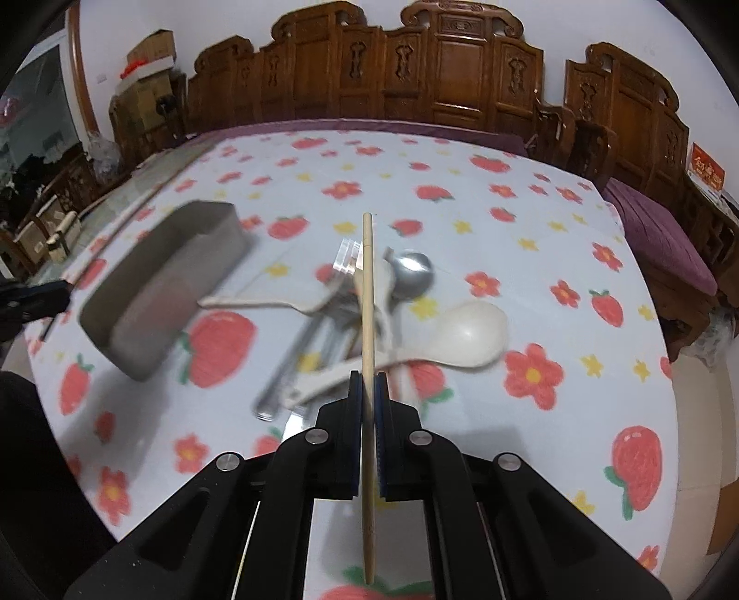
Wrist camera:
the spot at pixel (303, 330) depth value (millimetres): 229
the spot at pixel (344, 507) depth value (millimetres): 144
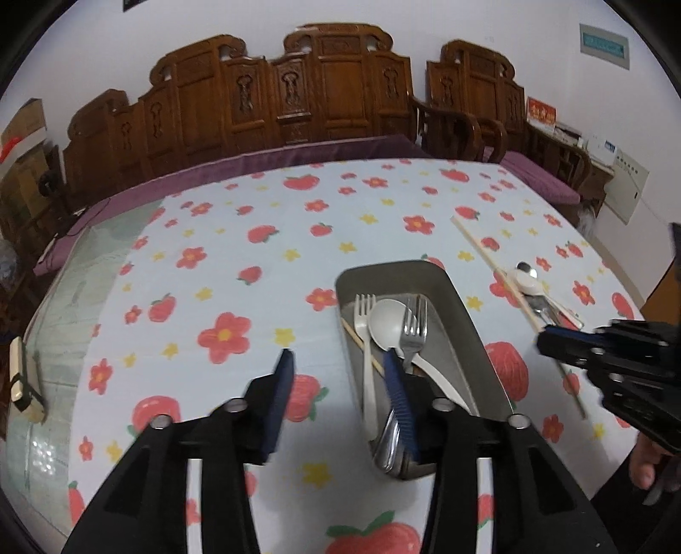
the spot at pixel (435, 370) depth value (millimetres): 225
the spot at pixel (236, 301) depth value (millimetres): 319
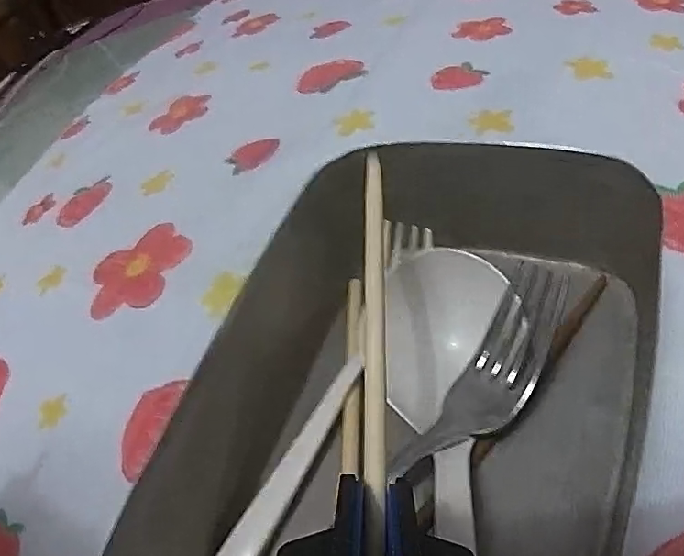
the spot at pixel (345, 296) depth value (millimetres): 230
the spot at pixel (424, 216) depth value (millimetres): 218
